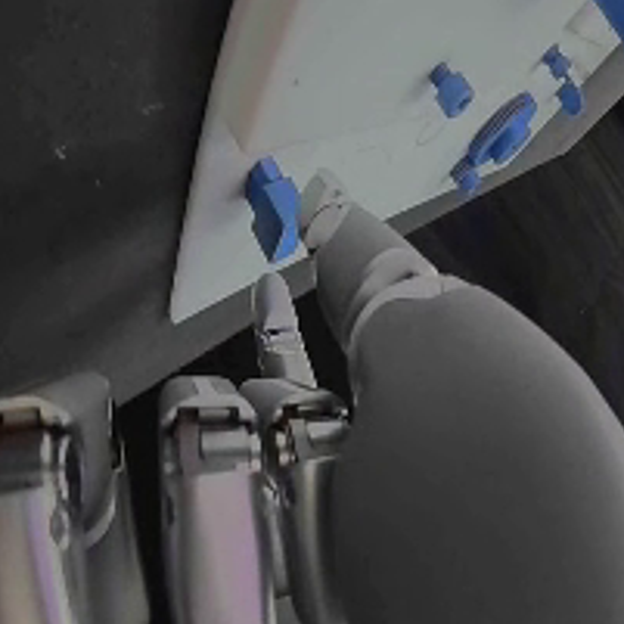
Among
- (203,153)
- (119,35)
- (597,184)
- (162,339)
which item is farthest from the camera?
(597,184)

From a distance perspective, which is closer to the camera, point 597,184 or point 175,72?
point 175,72

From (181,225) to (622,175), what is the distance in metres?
2.454

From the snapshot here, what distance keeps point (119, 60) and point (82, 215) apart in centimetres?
4.5

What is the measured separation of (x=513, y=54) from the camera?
0.627 feet

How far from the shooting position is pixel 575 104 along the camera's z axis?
298mm

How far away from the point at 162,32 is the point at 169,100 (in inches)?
0.78

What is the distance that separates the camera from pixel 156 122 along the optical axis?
0.371ft

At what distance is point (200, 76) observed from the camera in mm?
110

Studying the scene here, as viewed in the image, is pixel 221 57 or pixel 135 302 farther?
pixel 135 302

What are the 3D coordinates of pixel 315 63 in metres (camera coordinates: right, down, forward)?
(0.000, -0.051, 0.101)

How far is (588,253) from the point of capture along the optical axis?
47.01 inches

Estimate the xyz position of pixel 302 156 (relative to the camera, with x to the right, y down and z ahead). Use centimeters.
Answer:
(-0.4, -4.8, 15.8)

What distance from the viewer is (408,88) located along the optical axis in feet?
0.458

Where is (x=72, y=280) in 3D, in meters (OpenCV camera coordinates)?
(-0.086, -0.010, 0.138)

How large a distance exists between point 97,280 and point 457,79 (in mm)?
145

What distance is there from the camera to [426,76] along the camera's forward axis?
0.462 feet

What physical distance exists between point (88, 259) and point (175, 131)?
0.049 m

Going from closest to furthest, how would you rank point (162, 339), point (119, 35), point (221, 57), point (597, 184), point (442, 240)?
point (119, 35) → point (221, 57) → point (162, 339) → point (442, 240) → point (597, 184)

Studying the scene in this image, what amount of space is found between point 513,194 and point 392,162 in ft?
3.413

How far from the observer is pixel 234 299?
0.826 feet

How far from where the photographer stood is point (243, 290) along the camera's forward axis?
249 mm

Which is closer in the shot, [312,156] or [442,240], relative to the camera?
[312,156]
